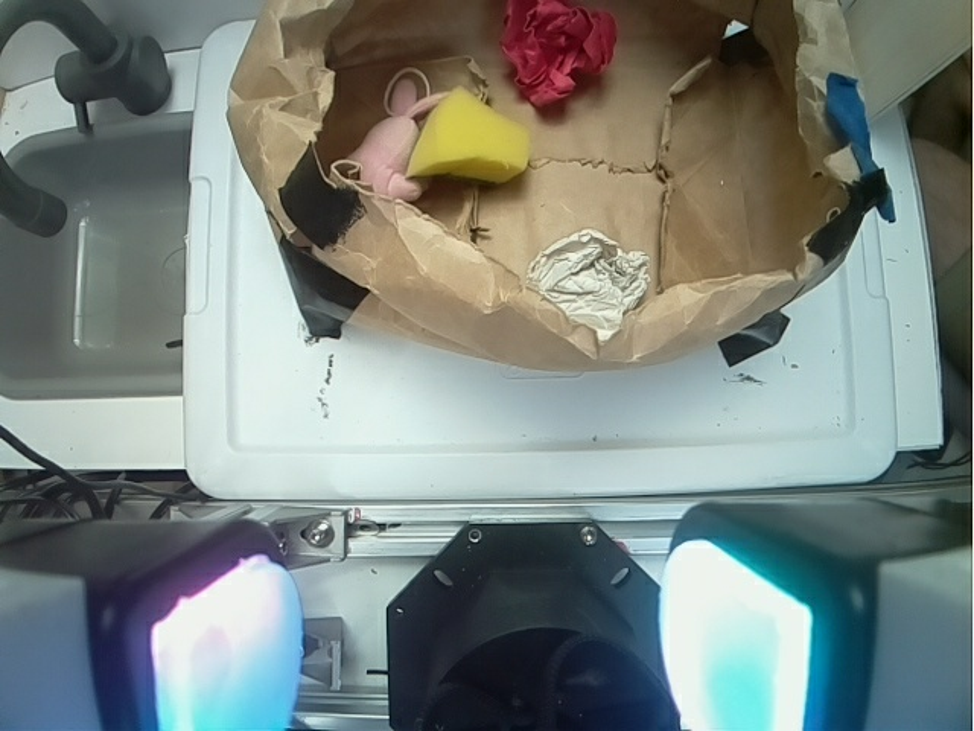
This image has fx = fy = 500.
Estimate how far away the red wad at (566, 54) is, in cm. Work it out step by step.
True span ≈ 5.7 cm
Opposite edges: (504, 54), (614, 54)
Span in pixels = 614 − 504 = 110 px
Distance = focal length × true span ÷ span in pixels = 500 × 5.7 ÷ 110 = 25.9 cm
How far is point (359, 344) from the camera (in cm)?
27.6
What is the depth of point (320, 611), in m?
0.266
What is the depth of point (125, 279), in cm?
36.9
